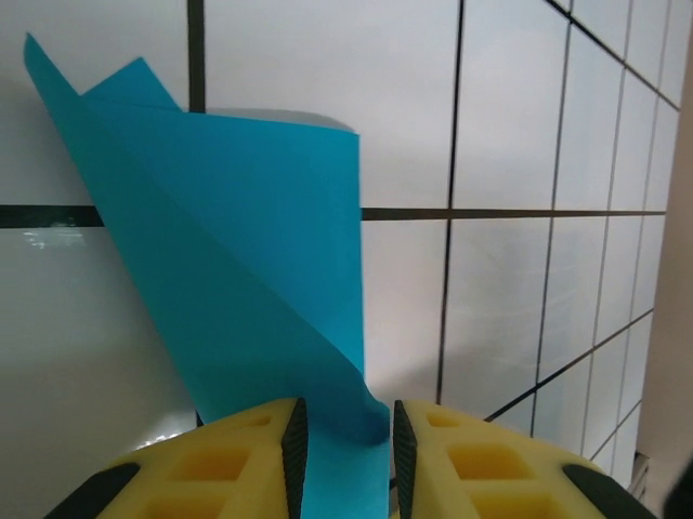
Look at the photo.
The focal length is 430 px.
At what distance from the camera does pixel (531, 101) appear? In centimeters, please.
~19.9 cm

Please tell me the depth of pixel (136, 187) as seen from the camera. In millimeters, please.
~82 mm

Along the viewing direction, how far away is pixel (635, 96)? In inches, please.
~12.2 in

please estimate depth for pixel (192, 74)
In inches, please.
~3.6 in

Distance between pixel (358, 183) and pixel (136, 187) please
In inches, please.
~2.5 in

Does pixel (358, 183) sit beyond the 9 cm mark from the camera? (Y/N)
Y

